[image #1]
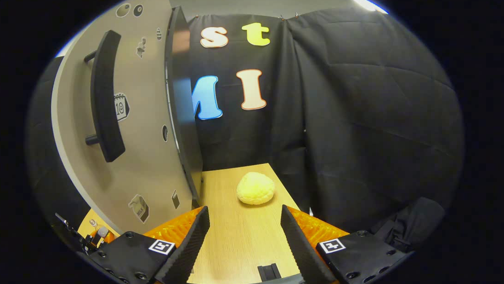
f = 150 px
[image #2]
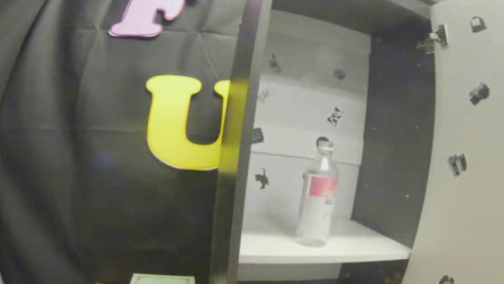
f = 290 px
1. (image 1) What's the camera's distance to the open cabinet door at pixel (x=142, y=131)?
20.6cm.
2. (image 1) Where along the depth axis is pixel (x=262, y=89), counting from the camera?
90.9cm.
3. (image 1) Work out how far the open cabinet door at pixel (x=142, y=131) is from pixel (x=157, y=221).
18.1cm.
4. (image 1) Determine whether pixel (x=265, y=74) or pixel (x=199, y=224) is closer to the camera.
Pixel (x=199, y=224).
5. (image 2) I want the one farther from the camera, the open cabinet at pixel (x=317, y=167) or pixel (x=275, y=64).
Pixel (x=275, y=64).
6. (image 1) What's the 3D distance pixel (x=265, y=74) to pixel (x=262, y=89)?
12.4cm.
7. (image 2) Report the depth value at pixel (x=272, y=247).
46.8cm.
